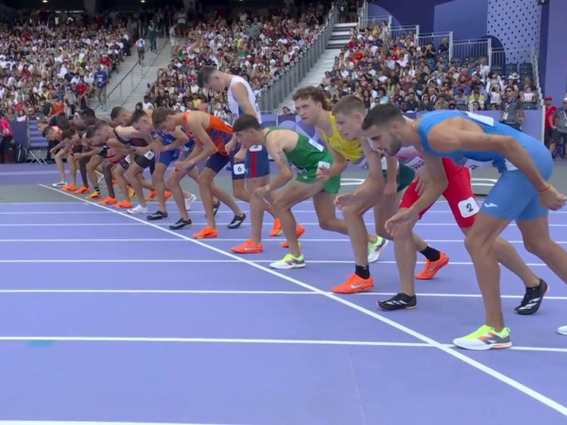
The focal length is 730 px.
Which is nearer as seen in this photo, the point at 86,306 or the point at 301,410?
the point at 301,410

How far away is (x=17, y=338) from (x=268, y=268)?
273cm

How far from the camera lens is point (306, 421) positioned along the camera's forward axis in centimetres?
342

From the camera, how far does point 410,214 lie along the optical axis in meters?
4.75

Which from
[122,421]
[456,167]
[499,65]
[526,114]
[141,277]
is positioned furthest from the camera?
[499,65]

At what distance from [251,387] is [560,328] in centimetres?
215

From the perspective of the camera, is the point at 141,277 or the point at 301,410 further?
the point at 141,277

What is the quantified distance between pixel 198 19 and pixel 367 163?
31356 millimetres

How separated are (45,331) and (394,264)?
11.4 ft

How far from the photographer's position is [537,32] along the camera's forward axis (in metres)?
23.8

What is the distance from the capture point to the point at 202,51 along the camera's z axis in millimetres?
28567

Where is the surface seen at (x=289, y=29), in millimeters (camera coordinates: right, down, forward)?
(234, -7613, 30375)

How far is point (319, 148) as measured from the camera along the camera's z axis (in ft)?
22.9

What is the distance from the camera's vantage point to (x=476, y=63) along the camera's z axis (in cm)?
2252

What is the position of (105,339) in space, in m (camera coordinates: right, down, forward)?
(-1.16, 0.83, 4.78)

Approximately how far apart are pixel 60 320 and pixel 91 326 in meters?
0.33

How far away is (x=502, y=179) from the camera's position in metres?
4.34

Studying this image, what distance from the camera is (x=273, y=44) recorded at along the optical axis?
28.7 metres

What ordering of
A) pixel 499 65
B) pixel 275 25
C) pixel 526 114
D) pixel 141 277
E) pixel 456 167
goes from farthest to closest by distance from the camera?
pixel 275 25
pixel 499 65
pixel 526 114
pixel 141 277
pixel 456 167

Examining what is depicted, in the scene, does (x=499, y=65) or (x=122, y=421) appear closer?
(x=122, y=421)

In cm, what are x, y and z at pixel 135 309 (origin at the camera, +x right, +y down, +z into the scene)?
(-112, 73, 557)

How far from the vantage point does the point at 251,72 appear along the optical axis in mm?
25270

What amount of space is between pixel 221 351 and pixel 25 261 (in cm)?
385
